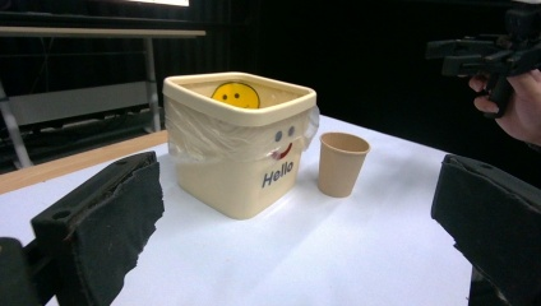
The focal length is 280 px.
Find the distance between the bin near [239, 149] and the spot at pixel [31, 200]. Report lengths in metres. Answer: That's roughly 0.280 metres.
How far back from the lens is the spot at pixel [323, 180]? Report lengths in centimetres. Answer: The camera is 41.5 centimetres from the spot at pixel [323, 180].
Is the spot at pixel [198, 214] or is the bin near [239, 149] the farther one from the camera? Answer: The spot at pixel [198, 214] is deeper.
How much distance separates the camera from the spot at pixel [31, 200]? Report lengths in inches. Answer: That's 13.7 inches.
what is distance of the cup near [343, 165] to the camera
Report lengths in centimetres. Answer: I'd say 38.5 centimetres.
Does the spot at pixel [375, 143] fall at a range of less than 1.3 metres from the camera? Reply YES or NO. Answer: YES
